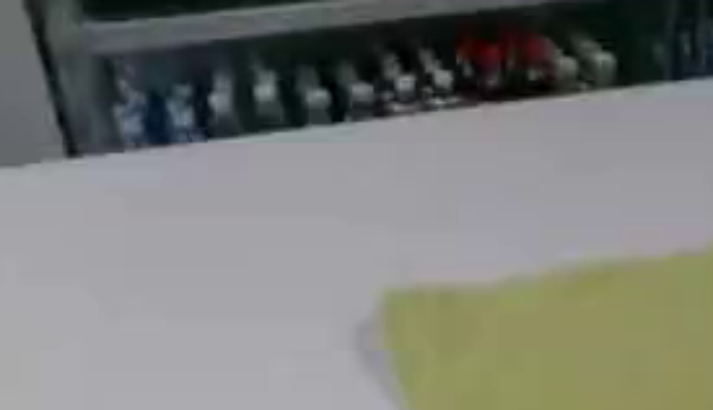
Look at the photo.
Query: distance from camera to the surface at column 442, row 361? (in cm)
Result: Roughly 40 cm.
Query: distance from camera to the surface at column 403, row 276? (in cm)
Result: Roughly 48 cm.
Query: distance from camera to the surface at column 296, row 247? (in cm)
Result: Roughly 52 cm.
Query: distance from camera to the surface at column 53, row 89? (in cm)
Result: Roughly 125 cm.
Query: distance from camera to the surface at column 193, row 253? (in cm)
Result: Roughly 53 cm.
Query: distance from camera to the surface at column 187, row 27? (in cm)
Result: Roughly 133 cm.
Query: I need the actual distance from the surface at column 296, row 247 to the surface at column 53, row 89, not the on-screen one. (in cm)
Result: My estimate is 84 cm.
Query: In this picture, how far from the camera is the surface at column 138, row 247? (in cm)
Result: 54 cm.
